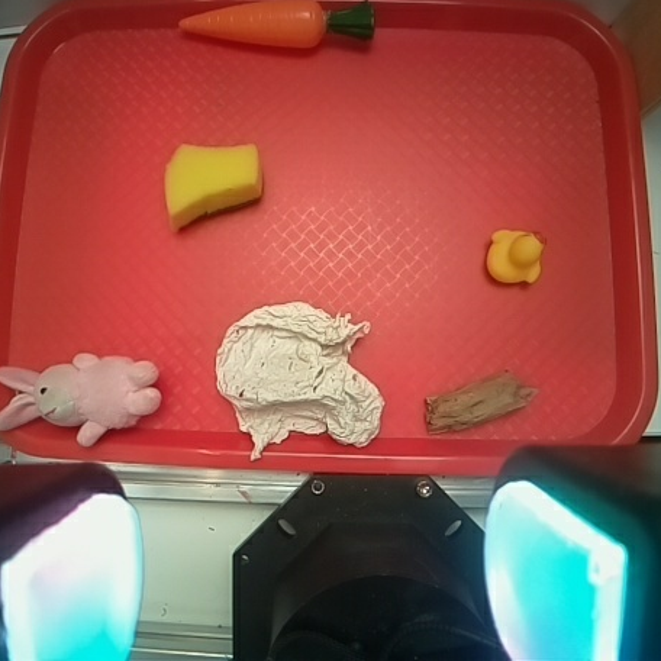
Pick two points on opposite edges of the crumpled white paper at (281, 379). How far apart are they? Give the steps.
Real size ≈ 8.2 cm
Edge pixels: (218, 387), (356, 370)
Size in the image = sqrt((356 - 218)^2 + (387 - 370)^2) = 139 px
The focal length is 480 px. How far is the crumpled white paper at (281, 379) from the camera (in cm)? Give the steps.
Depth = focal length * real size / size in the image = 480 * 8.2 / 139 = 28.3 cm
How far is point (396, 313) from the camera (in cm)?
29.7
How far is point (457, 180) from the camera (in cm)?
30.2
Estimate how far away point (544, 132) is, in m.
0.303
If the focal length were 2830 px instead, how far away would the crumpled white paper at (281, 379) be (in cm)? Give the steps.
Depth = focal length * real size / size in the image = 2830 * 8.2 / 139 = 166.9 cm
